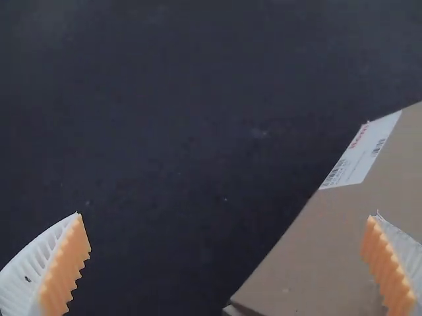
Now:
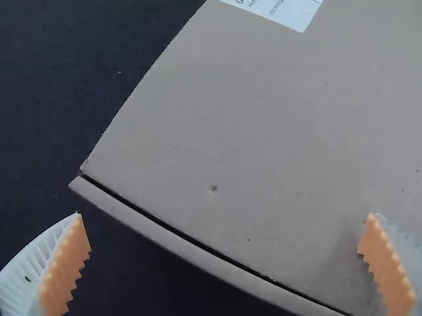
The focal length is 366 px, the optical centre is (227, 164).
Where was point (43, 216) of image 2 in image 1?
[153, 299]
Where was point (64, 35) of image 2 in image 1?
[176, 147]
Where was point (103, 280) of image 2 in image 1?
out of view
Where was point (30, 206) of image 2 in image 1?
[141, 289]
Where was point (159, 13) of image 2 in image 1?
[260, 151]
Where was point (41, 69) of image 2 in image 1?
[154, 175]
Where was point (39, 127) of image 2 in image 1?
[154, 228]
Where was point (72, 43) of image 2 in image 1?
[183, 158]
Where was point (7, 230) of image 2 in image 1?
[116, 303]
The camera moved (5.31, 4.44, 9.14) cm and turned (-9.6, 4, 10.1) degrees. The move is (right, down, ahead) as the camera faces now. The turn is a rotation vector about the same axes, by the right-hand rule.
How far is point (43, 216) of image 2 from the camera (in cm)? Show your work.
Match in image 1: (153, 299)
Lens distortion: too large to triangulate
Estimated depth ≈ 20.7 cm
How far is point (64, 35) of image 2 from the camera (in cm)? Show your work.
Match in image 1: (176, 147)
Lens distortion: too large to triangulate
Estimated depth ≈ 25.9 cm
